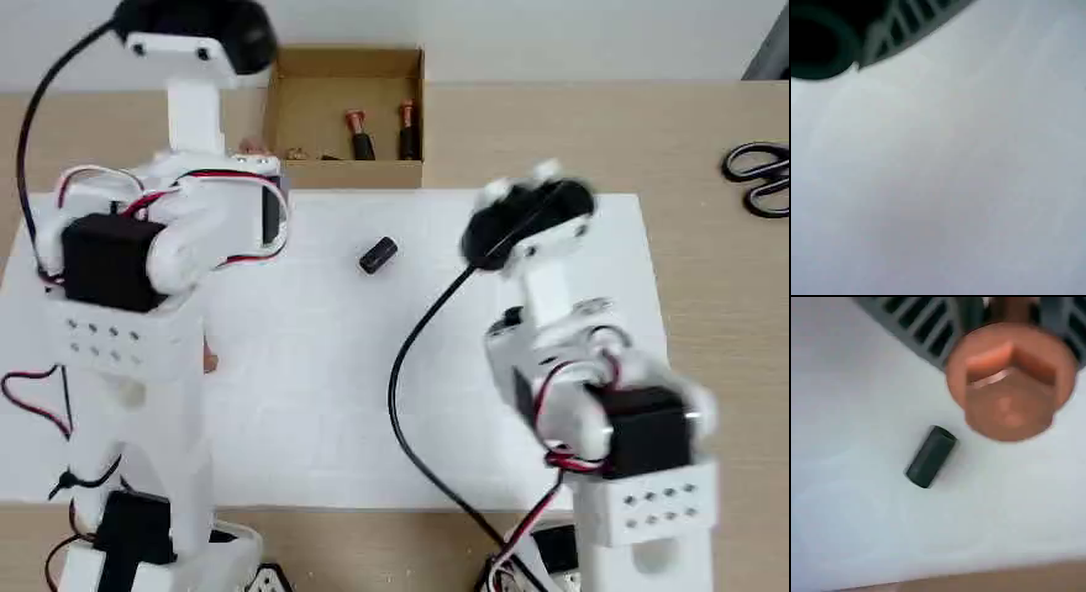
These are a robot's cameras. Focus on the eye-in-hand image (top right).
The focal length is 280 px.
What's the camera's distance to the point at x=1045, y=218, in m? 0.288 metres.
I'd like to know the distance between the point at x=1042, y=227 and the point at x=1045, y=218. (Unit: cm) The distance is about 0.9 centimetres.
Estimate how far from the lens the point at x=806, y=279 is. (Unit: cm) About 25.6 centimetres.
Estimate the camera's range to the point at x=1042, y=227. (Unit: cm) Roughly 28.6 centimetres.
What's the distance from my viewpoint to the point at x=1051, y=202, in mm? Approximately 292 millimetres.
